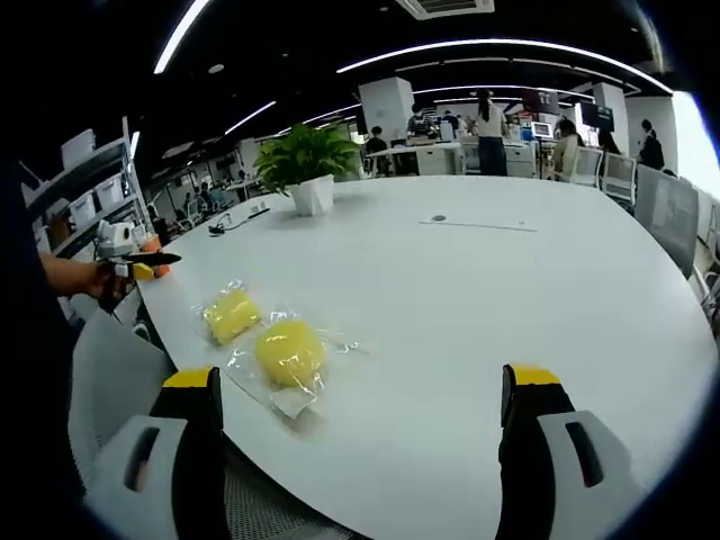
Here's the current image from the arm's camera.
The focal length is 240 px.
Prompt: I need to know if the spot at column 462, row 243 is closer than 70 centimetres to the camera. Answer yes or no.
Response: Yes.

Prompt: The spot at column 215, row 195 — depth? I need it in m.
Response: 4.867

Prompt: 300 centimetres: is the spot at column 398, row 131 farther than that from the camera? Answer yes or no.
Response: Yes.

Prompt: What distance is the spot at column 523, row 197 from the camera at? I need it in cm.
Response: 61.0

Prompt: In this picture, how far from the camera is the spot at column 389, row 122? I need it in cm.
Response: 484.7

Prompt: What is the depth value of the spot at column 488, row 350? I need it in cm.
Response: 22.5

